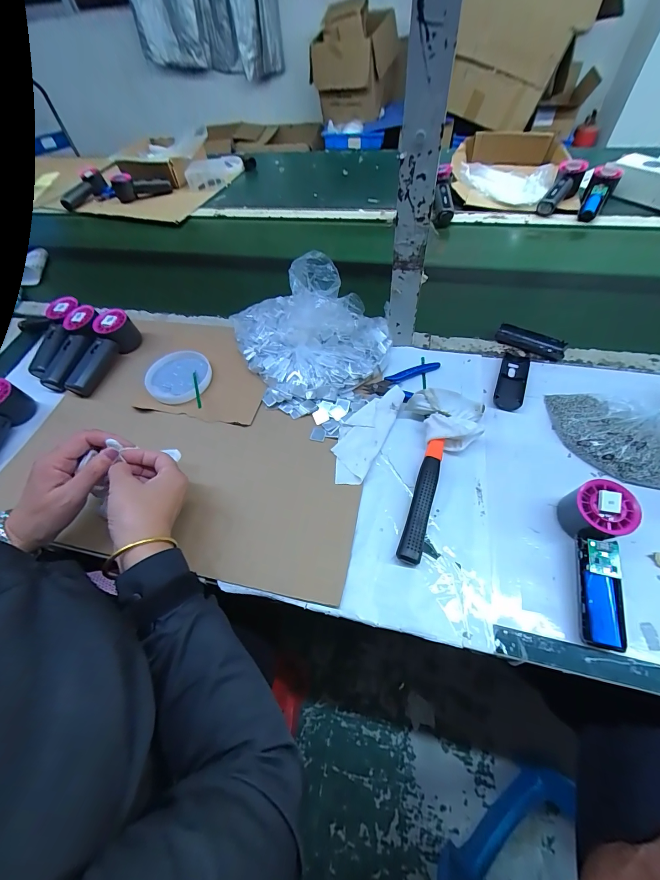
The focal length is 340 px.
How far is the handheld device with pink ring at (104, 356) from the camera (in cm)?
58.1
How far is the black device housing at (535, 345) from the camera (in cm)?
53.6
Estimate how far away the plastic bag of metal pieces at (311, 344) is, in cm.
51.4
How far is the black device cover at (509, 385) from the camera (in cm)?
49.5
